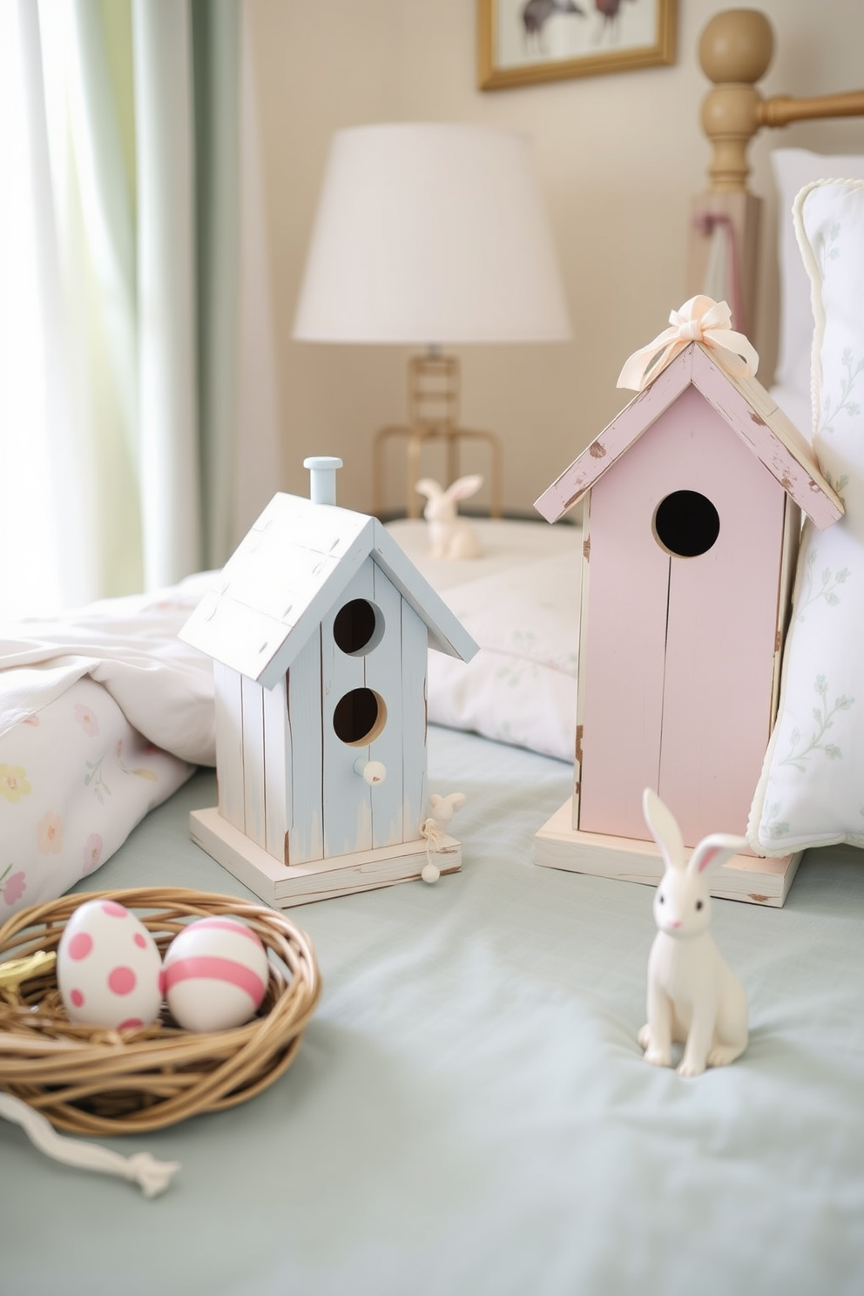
Prompt: Can you tell how far the white bunny figurine at (691,956) is from the camera in centimetres? Roughly is fine. Tell me briefly.
Response: The depth is 84 cm.

Prompt: Can you measure the pink birdhouse at (683,615) to the cream ribbon bow at (686,332) in centimetres? Roughly is fine. Tell me briefly.
Response: Approximately 16 cm.

Prompt: What distance is the surface at (589,1060) from the camera at in centimetres? Roughly is fine. Tell me briefly.
Response: 84 cm or so.

Prompt: The cream ribbon bow at (686,332): less than 200 cm from camera?
Response: yes

Prompt: What's the length of the vector from the birdhouse base platform at (319,871) to the table lamp at (430,266) in centimetres? Roughly is fine. Tell me briefly.
Response: Approximately 84 cm.

Prompt: is the pink birdhouse at (683,615) closer than 50 cm to the camera
Response: no

